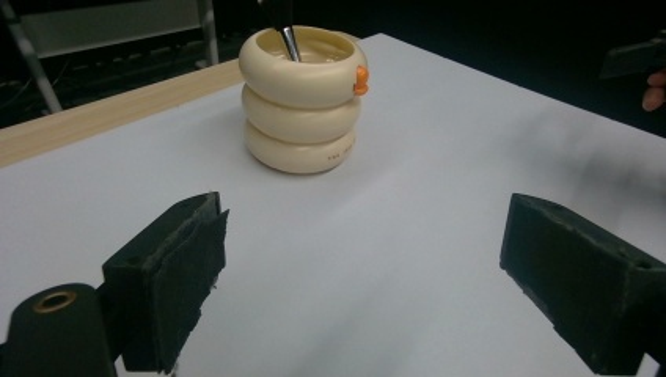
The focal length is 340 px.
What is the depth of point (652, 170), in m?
0.381
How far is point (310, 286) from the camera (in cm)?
22.7
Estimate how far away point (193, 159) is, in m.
0.303
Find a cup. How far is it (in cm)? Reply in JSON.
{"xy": [302, 96], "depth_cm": 24.7}
